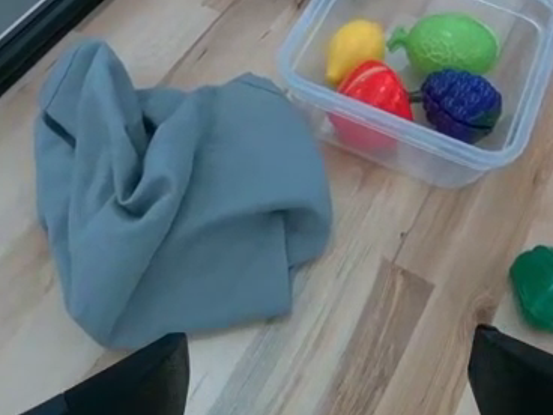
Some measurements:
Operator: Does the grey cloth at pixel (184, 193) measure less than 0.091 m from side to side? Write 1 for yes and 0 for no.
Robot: 0
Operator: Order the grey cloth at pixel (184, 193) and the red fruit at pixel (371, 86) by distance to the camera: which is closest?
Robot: grey cloth
